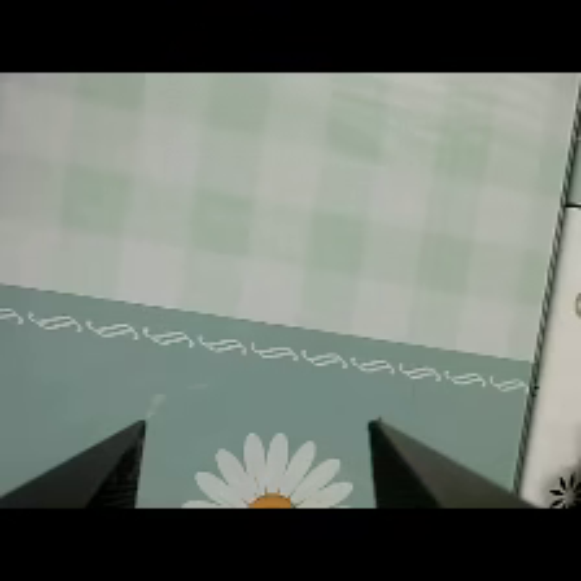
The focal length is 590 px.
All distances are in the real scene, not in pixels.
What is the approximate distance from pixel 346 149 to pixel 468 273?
0.414ft

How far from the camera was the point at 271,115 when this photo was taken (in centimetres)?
39.4

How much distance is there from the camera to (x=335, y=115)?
1.321 feet

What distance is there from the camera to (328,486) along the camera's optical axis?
16.35 inches

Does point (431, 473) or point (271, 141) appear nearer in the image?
point (431, 473)

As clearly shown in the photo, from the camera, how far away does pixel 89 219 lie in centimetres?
37.6

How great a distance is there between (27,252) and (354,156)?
22.4 centimetres

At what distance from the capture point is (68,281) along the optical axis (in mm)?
376

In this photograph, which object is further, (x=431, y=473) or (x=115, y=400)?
(x=115, y=400)

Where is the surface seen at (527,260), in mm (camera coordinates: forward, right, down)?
(439, 203, -46)

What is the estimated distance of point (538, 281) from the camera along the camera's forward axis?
17.38 inches

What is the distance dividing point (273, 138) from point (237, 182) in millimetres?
39

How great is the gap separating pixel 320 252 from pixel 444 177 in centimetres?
10.6

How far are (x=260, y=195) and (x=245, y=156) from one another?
2.7cm

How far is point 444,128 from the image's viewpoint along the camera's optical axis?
41.9cm

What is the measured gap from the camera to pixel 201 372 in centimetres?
39.5

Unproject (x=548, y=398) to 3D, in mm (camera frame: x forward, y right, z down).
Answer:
(448, 223, 56)

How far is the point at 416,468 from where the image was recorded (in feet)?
0.515

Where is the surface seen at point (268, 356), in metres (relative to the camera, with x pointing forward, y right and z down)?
(0.404, 0.011, 0.023)

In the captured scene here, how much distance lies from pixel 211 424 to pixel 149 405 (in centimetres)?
4.3

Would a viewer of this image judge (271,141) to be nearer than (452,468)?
No
